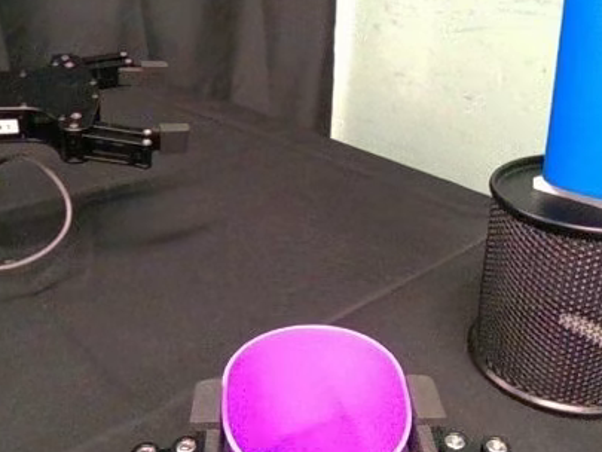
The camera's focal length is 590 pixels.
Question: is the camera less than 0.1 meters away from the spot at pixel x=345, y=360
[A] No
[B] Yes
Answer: [A] No

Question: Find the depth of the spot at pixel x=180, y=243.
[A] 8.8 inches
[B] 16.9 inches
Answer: [B] 16.9 inches

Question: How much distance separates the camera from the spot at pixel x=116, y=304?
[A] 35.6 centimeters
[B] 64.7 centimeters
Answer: [A] 35.6 centimeters

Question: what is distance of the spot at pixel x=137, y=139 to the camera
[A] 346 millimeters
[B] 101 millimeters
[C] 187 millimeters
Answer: [A] 346 millimeters

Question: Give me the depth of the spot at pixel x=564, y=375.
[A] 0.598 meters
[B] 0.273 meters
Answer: [B] 0.273 meters

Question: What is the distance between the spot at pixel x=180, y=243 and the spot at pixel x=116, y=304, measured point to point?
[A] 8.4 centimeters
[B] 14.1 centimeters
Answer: [A] 8.4 centimeters

